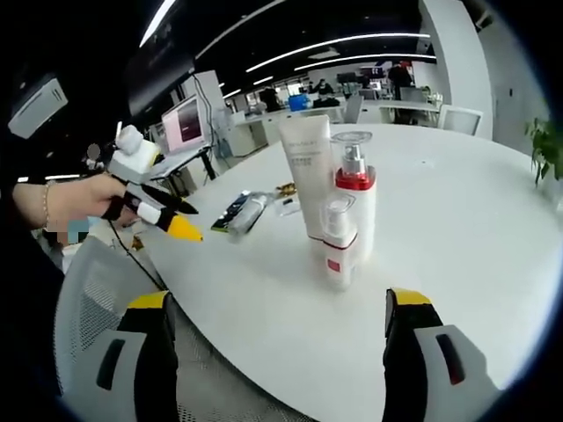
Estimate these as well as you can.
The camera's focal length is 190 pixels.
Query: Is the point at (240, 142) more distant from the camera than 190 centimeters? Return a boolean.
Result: true
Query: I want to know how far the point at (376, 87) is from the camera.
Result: 358.4 centimeters
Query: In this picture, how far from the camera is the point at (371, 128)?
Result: 80.7 centimeters
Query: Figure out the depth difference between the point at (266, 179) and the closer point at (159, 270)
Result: 23.2 centimeters
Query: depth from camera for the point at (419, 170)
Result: 37.7 centimeters
